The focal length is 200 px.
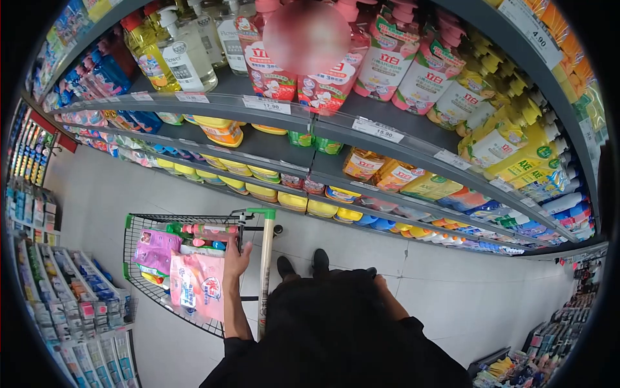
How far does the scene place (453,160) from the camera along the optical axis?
0.35 m

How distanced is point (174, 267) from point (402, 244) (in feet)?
5.13

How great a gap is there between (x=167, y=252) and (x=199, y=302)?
264 millimetres

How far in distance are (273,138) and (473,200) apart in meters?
0.79

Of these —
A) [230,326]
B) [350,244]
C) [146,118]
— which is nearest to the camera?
[230,326]

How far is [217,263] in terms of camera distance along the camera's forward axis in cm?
69.7

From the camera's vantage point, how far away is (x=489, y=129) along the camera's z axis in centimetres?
27.1

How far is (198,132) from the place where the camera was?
0.68 metres

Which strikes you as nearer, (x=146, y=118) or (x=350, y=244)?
(x=146, y=118)

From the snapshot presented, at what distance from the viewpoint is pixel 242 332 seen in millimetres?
382

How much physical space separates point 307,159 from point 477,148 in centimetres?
54.0

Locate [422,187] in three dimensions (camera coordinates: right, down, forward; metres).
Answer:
(0.361, -0.010, 0.576)

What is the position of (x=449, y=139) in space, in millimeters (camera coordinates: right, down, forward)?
(356, -131, 411)

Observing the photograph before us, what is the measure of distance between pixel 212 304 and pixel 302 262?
33.44 inches

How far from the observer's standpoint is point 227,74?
1.344ft

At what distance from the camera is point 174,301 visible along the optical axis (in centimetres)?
59.0

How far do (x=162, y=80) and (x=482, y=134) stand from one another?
74.7cm

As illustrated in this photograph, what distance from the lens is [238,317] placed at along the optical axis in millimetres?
411

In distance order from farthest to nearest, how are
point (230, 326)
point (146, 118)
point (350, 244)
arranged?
point (350, 244) → point (146, 118) → point (230, 326)

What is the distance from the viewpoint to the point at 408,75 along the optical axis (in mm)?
304

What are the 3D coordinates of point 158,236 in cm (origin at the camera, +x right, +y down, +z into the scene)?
(-72.1, 21.4, 71.7)
